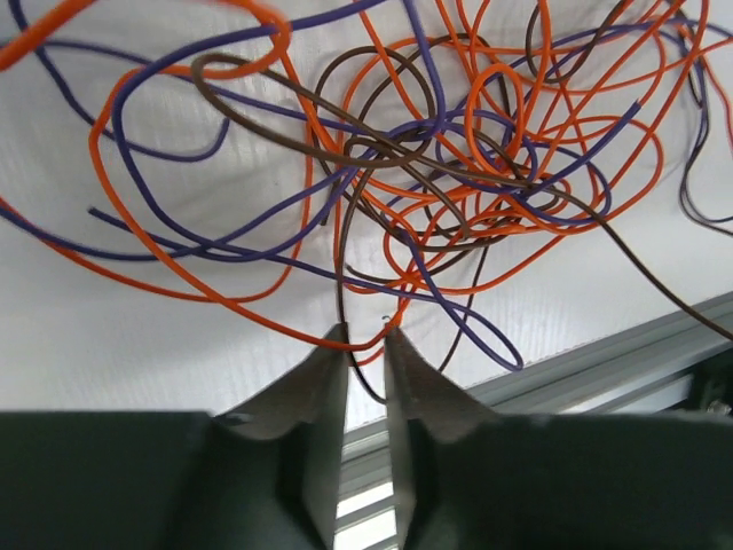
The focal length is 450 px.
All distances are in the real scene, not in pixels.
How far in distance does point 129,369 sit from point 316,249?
0.246ft

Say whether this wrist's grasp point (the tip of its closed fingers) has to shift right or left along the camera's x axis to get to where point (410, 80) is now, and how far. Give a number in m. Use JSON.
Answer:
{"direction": "right", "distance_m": 0.022}

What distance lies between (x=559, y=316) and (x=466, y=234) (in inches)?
3.68

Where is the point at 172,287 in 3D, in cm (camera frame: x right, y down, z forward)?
(-5.9, 0.0, 14.7)

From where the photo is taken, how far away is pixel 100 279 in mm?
138

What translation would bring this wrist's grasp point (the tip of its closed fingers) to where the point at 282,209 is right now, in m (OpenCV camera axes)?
(-0.022, -0.043, 0.001)

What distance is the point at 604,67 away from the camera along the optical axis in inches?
6.96

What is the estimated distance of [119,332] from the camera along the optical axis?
0.146 meters

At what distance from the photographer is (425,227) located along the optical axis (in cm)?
17.4

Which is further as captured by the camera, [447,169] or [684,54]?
[684,54]

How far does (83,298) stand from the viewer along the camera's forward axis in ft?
0.452

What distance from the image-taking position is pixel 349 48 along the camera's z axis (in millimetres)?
141

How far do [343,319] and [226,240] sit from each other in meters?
0.054

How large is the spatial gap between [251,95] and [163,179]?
3.7 cm

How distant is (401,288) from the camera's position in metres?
0.176

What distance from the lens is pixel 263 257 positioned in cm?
15.0

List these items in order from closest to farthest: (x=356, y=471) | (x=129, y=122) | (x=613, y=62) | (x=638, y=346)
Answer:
(x=129, y=122) < (x=613, y=62) < (x=356, y=471) < (x=638, y=346)

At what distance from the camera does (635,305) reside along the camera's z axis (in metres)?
0.246

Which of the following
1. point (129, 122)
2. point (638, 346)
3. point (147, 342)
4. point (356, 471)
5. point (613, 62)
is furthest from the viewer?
point (638, 346)

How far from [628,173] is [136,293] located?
0.217m

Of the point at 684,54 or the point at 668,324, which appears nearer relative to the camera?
the point at 684,54

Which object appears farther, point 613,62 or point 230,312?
point 613,62

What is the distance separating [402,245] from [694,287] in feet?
0.690

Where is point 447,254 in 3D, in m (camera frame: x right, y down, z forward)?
(0.038, -0.013, 0.181)

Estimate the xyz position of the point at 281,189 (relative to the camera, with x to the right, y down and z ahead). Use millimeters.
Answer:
(-24, -32, 148)

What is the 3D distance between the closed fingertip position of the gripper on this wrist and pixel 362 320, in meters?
0.031

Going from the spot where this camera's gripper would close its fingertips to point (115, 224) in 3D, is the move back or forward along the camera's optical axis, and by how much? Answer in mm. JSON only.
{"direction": "back", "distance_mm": 18}
